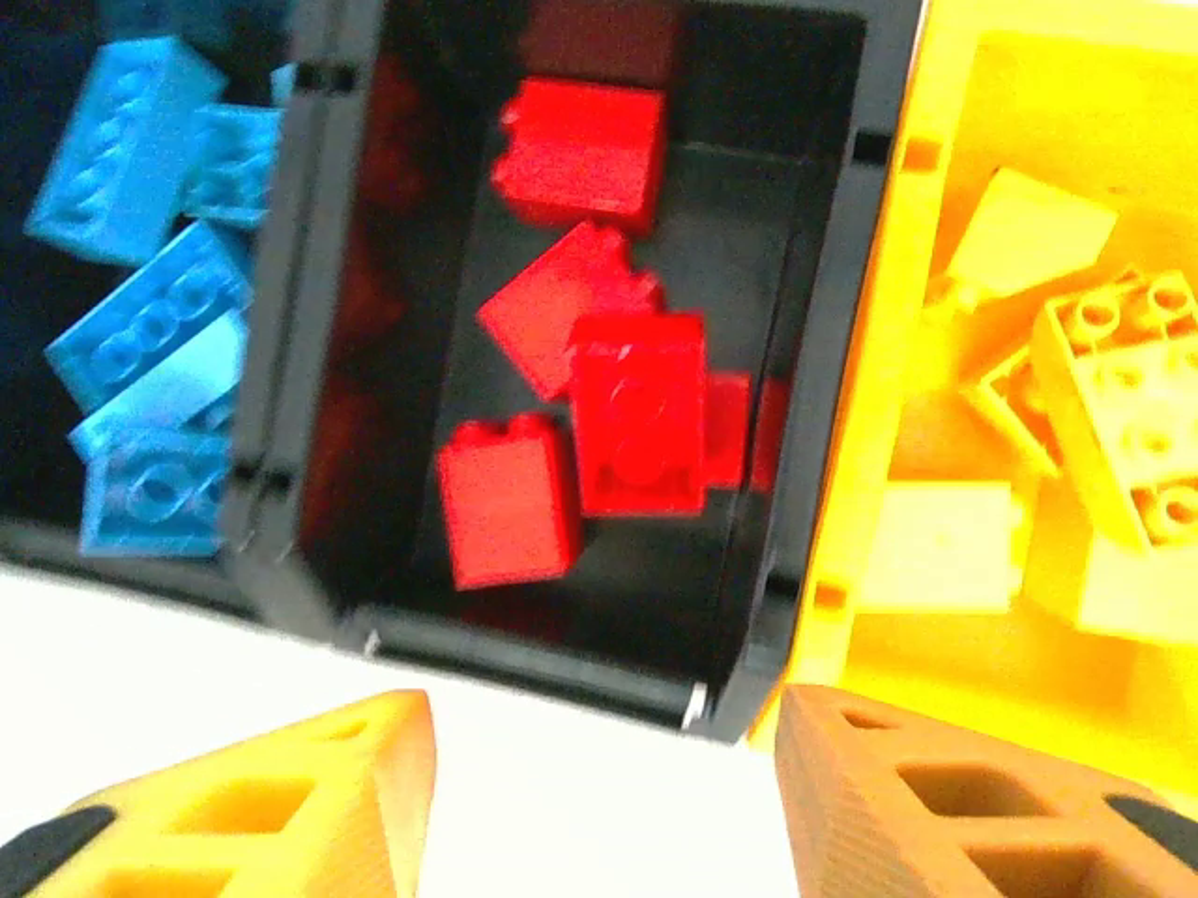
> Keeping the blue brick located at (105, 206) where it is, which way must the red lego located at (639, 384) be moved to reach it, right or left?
left
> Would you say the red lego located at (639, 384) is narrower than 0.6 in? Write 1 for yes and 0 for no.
0
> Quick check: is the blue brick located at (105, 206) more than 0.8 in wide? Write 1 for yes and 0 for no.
1
